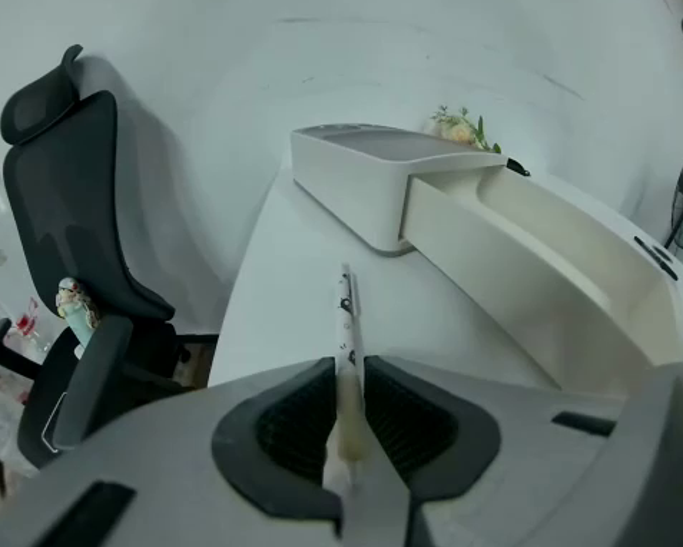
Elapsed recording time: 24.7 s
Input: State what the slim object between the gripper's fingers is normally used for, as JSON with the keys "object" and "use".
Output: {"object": "pen", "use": "writing or drawing"}
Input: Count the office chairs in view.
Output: There is one office chair.
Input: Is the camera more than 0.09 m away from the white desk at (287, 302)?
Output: Yes
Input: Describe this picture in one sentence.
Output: A gripper with dark fingers holds a slim patterned white pen over a white desk, where a pale box has its drawer pulled open, with a black mesh chair off to the left.
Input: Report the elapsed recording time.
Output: The elapsed recording time is 24.7 s.
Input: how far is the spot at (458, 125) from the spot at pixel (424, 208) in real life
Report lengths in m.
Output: 0.398 m
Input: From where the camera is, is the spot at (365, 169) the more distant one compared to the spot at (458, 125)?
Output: No
